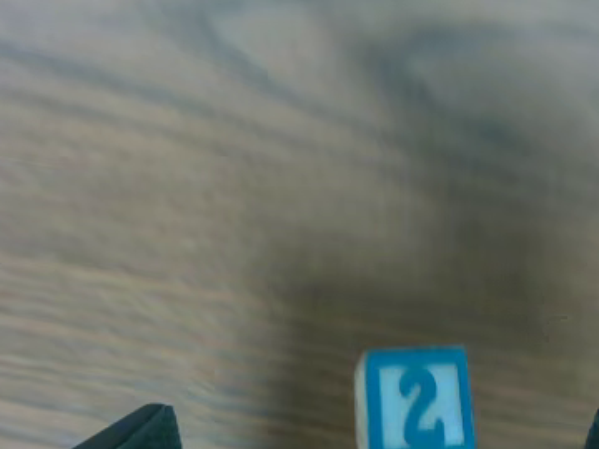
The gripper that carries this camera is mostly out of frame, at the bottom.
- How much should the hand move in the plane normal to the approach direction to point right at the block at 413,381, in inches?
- right: 0.4 inches, down: 1.2 inches
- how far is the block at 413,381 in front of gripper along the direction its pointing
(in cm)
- 5.0 centimetres
